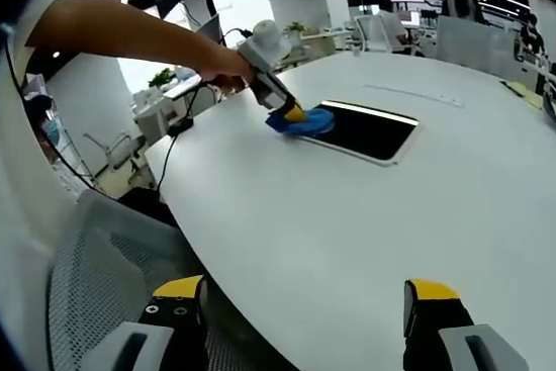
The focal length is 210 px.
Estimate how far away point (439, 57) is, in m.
0.81
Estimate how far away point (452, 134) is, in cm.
29.8
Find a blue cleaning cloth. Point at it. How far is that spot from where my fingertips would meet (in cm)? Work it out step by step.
Where the fingertips would meet: pixel (311, 270), depth ≈ 12.8 cm
Blue cleaning cloth: pixel (319, 120), depth ≈ 38.0 cm
Forward = object depth - fingertip depth = 38.0 - 12.8 = 25.2 cm
Right of the fingertips ≈ 3.7 cm
Down from the fingertips ≈ -17.2 cm
Straight-line distance = sqrt(forward^2 + right^2 + down^2) = sqrt(25.2^2 + 3.7^2 + (-17.2)^2) = 30.7 cm
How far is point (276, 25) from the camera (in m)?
0.26
